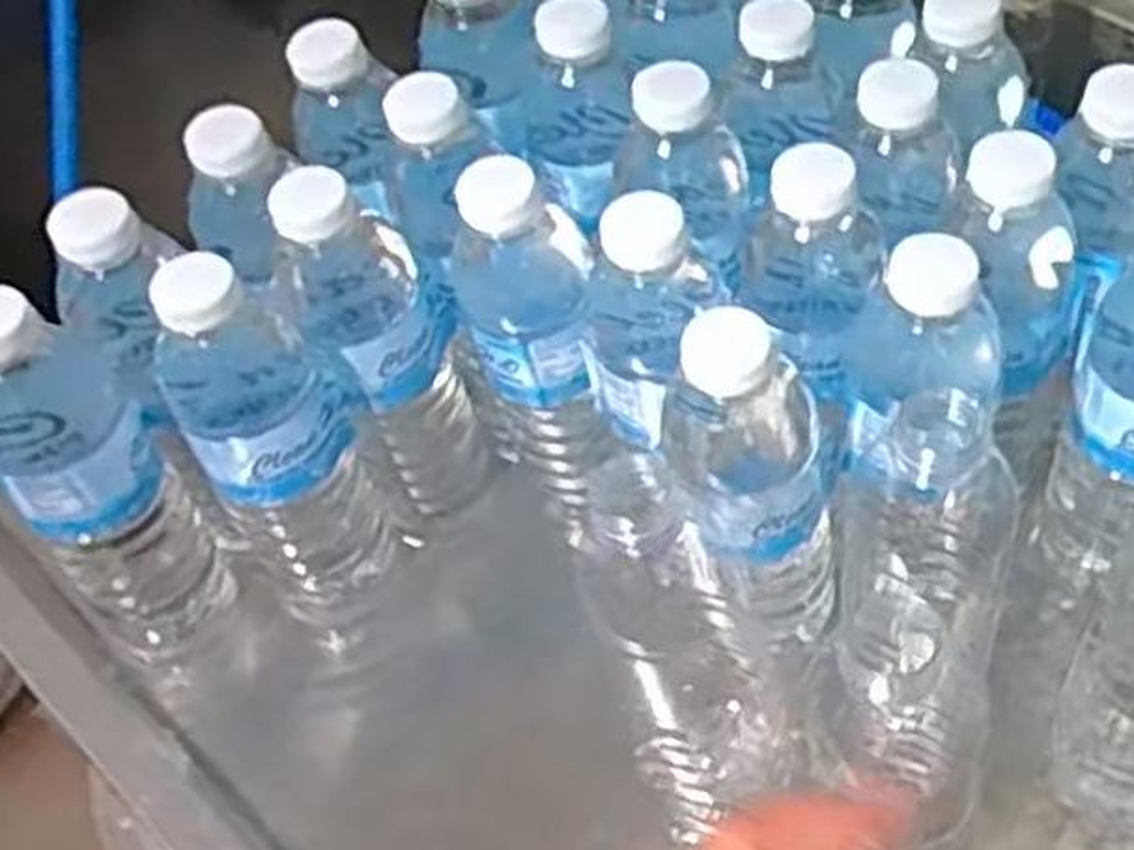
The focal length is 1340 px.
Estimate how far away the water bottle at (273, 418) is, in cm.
57.5
